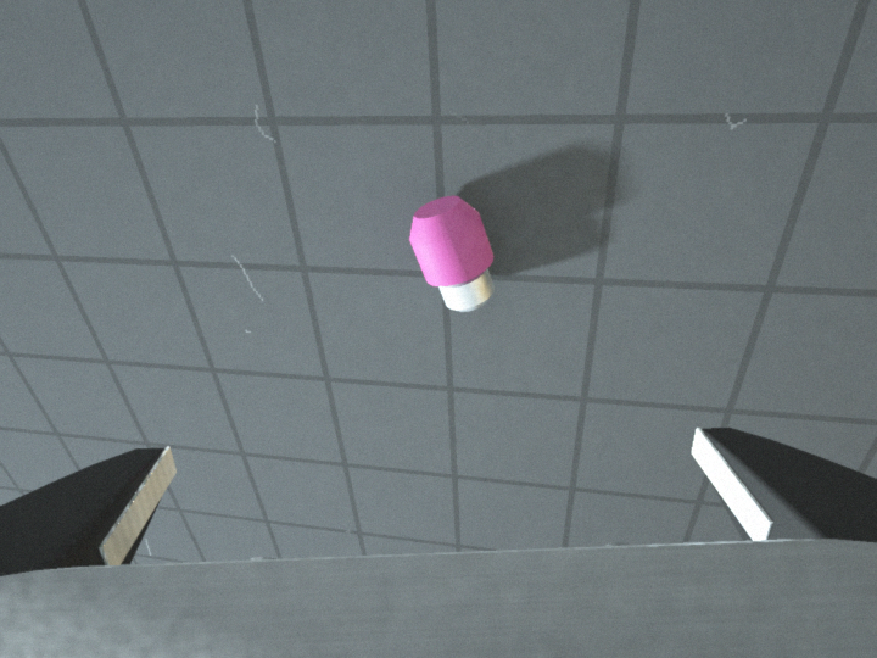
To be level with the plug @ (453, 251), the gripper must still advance 80 millimeters.
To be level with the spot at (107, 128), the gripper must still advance 124 millimeters.
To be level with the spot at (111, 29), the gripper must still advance 116 millimeters.
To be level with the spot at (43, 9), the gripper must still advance 120 millimeters.
